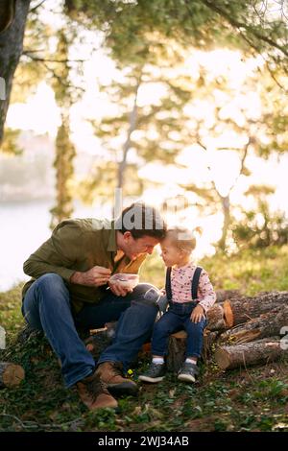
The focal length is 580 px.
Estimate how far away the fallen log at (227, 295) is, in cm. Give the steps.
Edges: (216, 295), (242, 295)
True span ≈ 26.6 cm
Apparent span = 242 − 216 = 26 px
Depth = focal length × true span ÷ apparent span = 580 × 26.6 ÷ 26 = 593.4 cm
